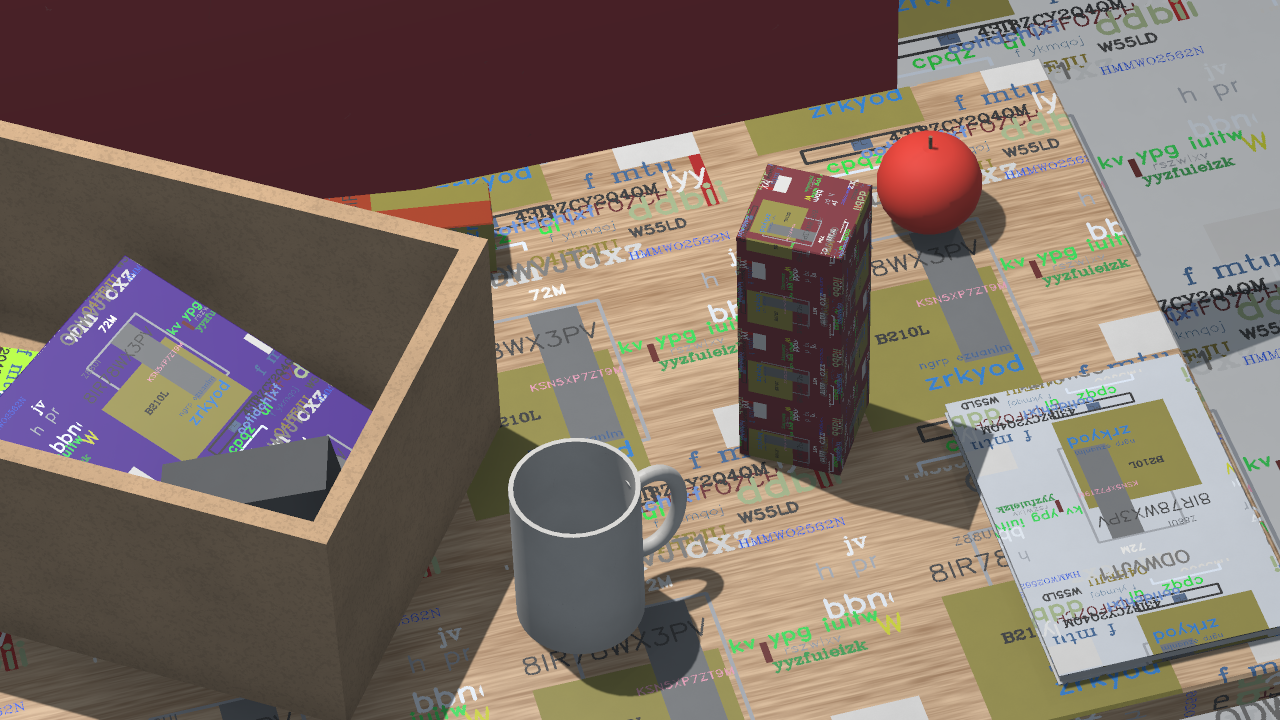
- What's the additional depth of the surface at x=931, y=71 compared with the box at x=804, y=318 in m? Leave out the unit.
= 1.53
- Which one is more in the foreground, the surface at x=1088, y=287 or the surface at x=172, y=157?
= surface at x=1088, y=287
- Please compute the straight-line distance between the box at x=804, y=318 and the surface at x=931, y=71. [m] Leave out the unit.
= 1.56
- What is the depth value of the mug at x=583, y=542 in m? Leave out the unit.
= 2.82
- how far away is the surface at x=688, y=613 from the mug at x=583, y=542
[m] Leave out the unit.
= 0.13
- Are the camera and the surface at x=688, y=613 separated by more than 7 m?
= no
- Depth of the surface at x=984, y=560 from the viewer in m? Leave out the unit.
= 2.94
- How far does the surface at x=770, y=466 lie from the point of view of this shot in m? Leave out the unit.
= 3.00
